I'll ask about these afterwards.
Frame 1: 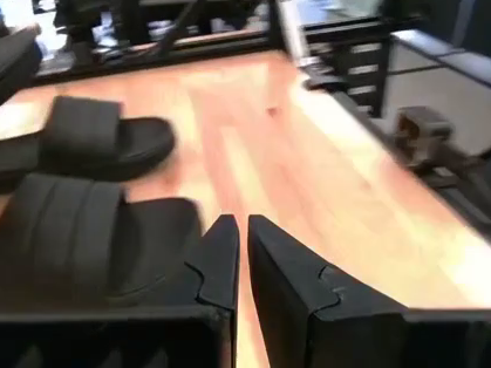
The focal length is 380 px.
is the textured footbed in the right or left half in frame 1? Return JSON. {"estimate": "left"}
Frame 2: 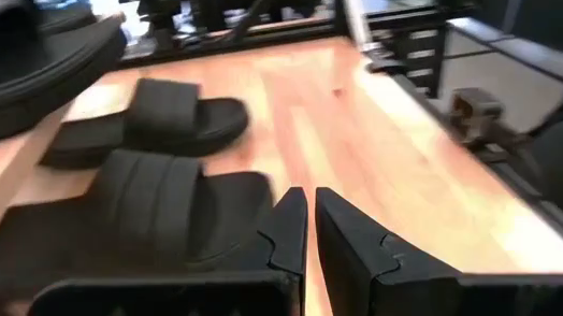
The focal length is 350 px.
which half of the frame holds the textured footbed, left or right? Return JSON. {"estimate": "left"}
